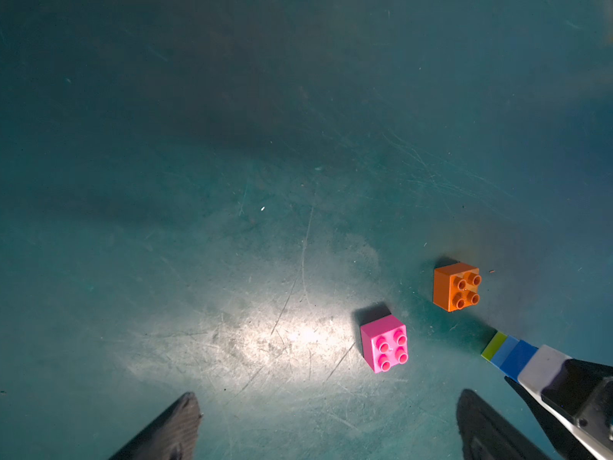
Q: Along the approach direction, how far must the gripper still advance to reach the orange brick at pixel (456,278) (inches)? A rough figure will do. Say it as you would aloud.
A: Four inches
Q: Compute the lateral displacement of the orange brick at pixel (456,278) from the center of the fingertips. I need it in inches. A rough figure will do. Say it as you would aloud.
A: Four inches right
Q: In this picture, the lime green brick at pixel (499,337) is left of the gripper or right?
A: Right
